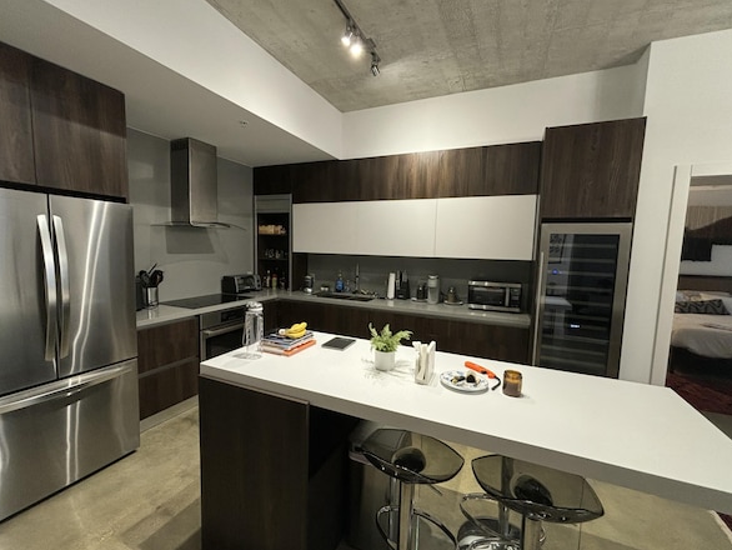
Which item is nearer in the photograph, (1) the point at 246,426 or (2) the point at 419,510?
(1) the point at 246,426

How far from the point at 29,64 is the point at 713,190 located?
20.1 feet

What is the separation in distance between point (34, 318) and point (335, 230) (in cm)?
257

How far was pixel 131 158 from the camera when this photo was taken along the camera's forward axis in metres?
2.80

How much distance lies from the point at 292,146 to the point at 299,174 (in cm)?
63

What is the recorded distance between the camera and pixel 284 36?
2298 millimetres

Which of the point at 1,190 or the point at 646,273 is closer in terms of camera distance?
the point at 1,190

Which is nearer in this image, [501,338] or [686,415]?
[686,415]

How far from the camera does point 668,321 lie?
2.45m

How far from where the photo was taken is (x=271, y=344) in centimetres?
168

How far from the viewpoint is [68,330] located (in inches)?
69.3

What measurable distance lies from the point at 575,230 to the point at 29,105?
3.43m

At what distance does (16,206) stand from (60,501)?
1628 millimetres

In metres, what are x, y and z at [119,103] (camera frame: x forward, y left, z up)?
(2.04, 1.56, 1.09)

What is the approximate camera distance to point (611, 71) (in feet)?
8.91

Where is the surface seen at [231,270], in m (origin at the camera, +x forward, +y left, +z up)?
(3.94, 1.65, 0.05)

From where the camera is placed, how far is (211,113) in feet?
7.87

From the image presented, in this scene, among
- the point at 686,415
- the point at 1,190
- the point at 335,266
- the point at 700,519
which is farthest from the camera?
the point at 335,266

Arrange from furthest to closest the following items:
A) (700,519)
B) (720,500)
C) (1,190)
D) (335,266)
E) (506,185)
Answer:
(335,266) → (506,185) → (700,519) → (1,190) → (720,500)

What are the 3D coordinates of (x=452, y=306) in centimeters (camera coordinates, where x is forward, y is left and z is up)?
(329, -87, -32)

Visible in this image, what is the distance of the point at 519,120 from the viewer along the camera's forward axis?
3.03 meters

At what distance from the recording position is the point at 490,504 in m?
1.91

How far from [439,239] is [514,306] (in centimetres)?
95
